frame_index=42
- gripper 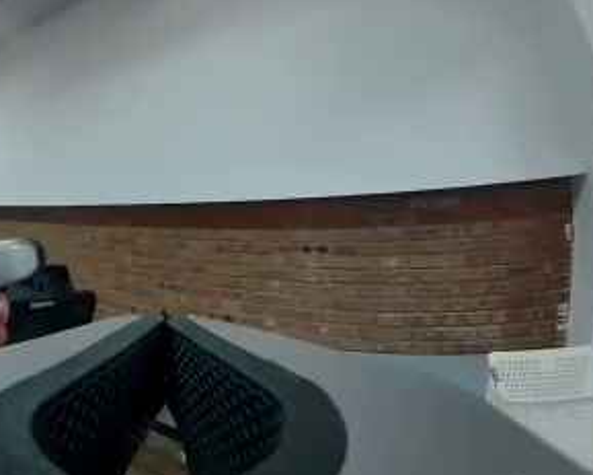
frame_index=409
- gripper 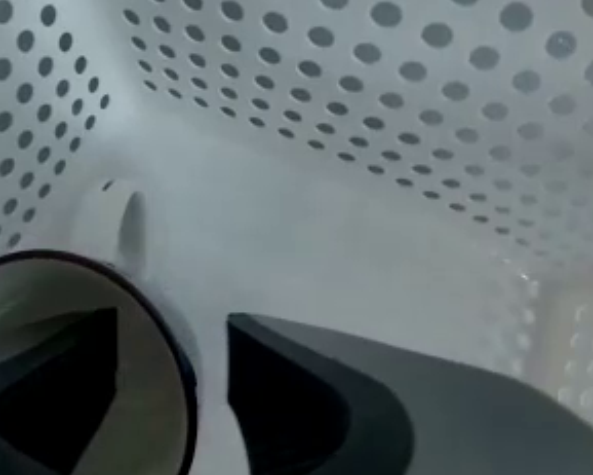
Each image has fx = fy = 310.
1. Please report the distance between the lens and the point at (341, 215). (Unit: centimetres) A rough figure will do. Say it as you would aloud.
sixteen centimetres
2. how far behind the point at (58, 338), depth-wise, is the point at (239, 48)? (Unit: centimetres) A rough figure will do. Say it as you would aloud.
four centimetres
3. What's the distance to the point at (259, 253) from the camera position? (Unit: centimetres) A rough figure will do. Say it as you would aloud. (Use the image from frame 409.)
sixteen centimetres
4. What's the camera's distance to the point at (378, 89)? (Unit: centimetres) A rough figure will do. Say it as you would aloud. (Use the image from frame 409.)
eleven centimetres
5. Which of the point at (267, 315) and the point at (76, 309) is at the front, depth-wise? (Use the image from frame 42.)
the point at (76, 309)
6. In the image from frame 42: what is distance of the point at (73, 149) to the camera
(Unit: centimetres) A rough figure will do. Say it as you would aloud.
one hundred fifty-four centimetres
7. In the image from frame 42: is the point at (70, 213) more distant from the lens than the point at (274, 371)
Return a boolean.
true
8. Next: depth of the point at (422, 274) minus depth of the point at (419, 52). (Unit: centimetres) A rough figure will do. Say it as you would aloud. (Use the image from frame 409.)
eight centimetres
